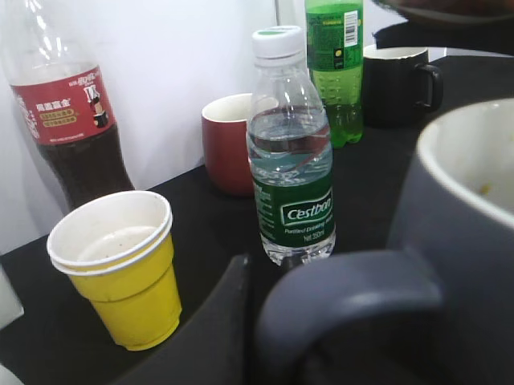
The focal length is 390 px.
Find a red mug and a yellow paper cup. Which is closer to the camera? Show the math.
Red mug: at (226, 139), depth ≈ 36.2 cm
Yellow paper cup: at (116, 269), depth ≈ 20.8 cm
Compare the depths: 20.8 < 36.2
Closer to the camera: yellow paper cup
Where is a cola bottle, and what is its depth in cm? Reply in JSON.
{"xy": [67, 112], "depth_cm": 27.4}
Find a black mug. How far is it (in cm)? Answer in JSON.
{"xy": [397, 79], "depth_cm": 46.3}
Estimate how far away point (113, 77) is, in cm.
37.5
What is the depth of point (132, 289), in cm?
22.1
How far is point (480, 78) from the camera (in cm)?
58.2
